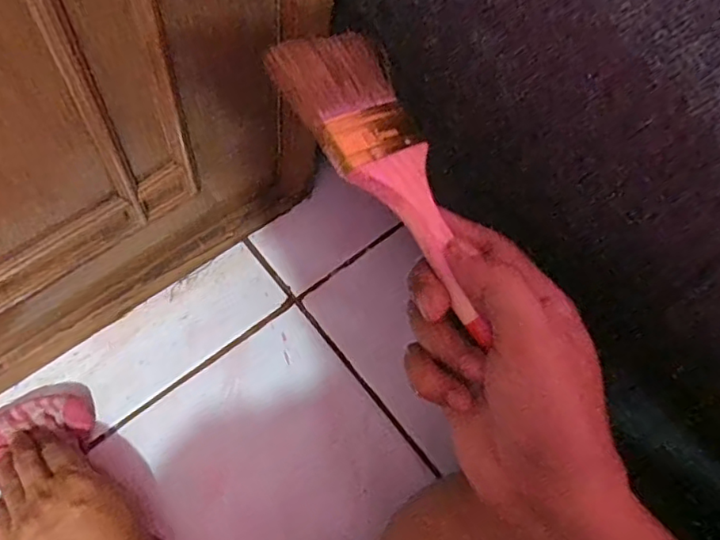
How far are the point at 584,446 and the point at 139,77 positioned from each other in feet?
0.97

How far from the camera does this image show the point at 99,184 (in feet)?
1.25

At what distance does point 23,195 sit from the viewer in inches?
13.58

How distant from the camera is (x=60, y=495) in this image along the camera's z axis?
396 mm

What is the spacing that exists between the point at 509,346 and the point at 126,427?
36.6 cm

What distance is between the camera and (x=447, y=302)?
0.28 metres

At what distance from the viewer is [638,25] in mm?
297

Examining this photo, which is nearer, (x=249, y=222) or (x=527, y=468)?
(x=527, y=468)

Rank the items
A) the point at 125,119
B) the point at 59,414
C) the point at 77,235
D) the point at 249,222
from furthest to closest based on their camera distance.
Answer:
1. the point at 249,222
2. the point at 59,414
3. the point at 77,235
4. the point at 125,119

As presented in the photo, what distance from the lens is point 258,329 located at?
1.771 ft

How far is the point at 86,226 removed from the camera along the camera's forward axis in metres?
0.41

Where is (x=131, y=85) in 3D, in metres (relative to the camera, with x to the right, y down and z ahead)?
(-0.132, -0.107, 0.334)

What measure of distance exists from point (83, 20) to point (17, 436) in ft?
1.14

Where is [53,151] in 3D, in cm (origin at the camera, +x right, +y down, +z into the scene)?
(-17.8, -6.9, 33.1)

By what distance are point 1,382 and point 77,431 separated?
0.08 meters

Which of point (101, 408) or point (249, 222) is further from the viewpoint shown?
point (249, 222)

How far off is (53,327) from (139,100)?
0.23 meters

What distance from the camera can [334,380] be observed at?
51.1 cm

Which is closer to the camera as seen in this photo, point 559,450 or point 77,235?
point 559,450

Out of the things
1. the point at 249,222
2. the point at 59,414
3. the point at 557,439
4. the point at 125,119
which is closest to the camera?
the point at 557,439

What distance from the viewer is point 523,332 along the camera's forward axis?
24.8cm

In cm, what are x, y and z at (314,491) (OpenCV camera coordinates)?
(-3.8, 18.1, 48.3)

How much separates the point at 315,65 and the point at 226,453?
1.086ft
